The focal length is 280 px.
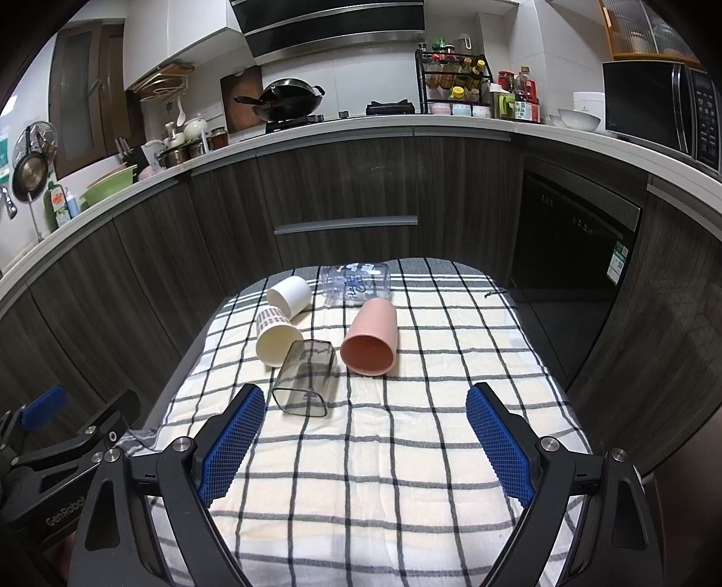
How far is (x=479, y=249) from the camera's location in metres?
1.073

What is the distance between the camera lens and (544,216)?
2.341 feet

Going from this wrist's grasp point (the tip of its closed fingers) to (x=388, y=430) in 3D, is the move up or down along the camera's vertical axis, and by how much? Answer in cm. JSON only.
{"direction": "down", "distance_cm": 11.0}

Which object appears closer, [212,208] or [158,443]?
[158,443]

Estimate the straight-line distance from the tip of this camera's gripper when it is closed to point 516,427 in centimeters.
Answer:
7.2

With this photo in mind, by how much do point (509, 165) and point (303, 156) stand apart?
776 millimetres

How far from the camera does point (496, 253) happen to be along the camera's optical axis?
1071 millimetres

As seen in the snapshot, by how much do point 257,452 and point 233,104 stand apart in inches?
70.32

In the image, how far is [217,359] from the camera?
1.441 feet

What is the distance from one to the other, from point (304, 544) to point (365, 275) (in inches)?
16.38

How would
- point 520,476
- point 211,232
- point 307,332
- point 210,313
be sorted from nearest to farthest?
point 520,476
point 307,332
point 211,232
point 210,313

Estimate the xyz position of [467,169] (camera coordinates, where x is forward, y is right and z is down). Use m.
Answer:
(0.880, 0.380, -0.520)

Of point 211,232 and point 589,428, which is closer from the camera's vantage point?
point 589,428

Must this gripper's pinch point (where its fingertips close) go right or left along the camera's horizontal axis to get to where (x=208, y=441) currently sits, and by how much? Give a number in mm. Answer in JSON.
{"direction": "left", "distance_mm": 52}

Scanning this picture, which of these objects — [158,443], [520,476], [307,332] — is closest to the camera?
[520,476]

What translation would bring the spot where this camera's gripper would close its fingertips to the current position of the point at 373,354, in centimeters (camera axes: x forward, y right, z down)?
(26.7, 1.2, 2.7)

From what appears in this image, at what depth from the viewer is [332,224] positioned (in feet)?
3.550

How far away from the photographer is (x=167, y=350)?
0.930 meters

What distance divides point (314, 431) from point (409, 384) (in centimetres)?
14.3

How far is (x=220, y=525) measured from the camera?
0.214 m

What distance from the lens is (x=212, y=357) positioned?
443 mm

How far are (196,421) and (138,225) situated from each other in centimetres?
86.5

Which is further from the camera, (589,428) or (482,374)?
(589,428)

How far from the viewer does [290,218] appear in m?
1.078

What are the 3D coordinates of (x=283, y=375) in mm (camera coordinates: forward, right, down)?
(332, -102, 81)

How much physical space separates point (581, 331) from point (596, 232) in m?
0.261

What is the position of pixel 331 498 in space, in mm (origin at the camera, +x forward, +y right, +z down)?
(249, -36, 204)
